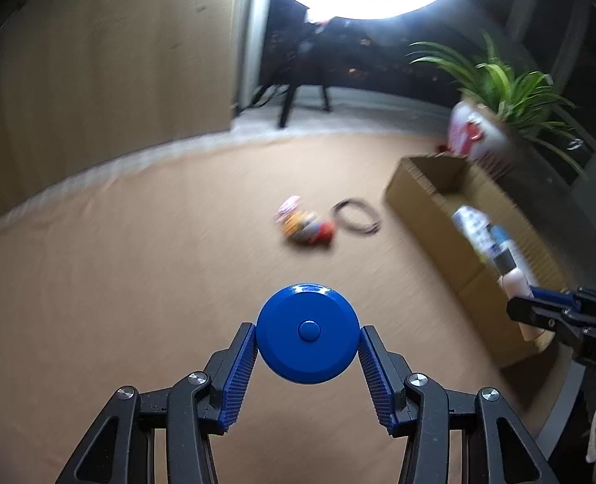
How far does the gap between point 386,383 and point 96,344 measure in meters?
0.217

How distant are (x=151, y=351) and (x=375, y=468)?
19.1 centimetres

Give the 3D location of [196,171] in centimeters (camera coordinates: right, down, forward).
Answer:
(-12.6, -8.9, 29.3)

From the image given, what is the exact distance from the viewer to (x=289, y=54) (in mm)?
342

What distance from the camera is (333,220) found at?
0.889 ft

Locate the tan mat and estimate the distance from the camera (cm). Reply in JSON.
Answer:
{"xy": [141, 290], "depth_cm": 18.9}

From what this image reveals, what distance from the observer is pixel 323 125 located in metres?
0.426

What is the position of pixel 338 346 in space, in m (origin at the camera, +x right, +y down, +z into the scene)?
(0.018, 0.046, 0.106)

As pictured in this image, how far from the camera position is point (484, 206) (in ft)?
1.017

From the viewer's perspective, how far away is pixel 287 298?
0.383 feet

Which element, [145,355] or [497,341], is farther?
[497,341]

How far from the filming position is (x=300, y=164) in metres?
0.327

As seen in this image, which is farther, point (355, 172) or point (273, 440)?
point (355, 172)

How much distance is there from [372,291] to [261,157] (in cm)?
22.2

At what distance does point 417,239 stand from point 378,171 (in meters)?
0.129

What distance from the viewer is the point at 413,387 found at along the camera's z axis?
6.7 centimetres

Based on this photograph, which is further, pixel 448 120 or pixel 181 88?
pixel 448 120

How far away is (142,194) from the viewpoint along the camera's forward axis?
0.259 meters
